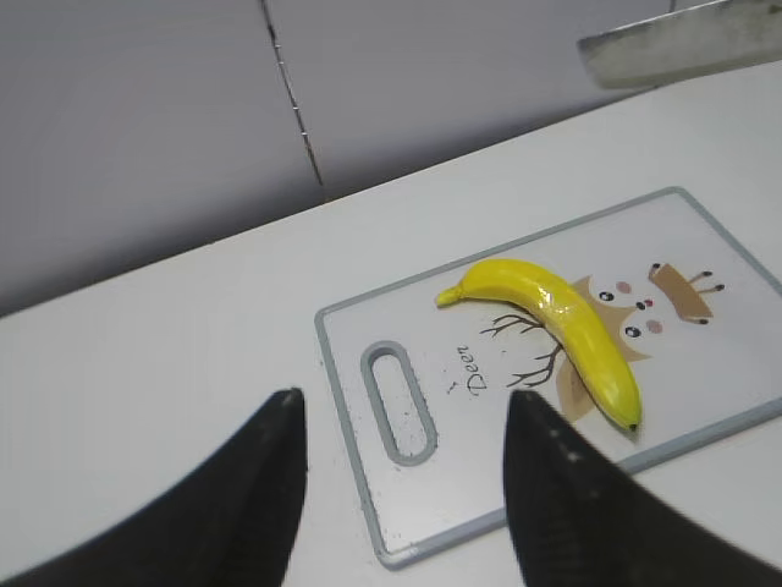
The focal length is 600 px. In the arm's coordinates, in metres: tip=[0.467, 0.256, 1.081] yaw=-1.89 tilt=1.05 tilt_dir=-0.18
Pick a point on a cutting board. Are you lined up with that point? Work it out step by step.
Cutting board: at (471, 471)
Where the gripper would land if lowered vertically: below the picture
Offset right in the picture ~ -0.019 m
Offset up in the picture ~ 0.113 m
Picture right, in the arm's axes = (cos(yaw), sin(yaw)) = (cos(-1.89), sin(-1.89)) = (-0.314, -0.949)
Picture up, in the arm's axes = (-sin(yaw), cos(yaw)) = (0.949, -0.314)
Move = offset right * picture right + offset up * picture up = -0.019 * (-0.314, -0.949) + 0.113 * (0.949, -0.314) = (0.113, -0.017) m
Goal = tip + move = (0.467, 0.256) + (0.113, -0.017) = (0.580, 0.239) m
Distance to move = sqrt(0.113**2 + (-0.017)**2) = 0.114 m
Lined up (within 0.02 m)? 0.114 >= 0.02, so no
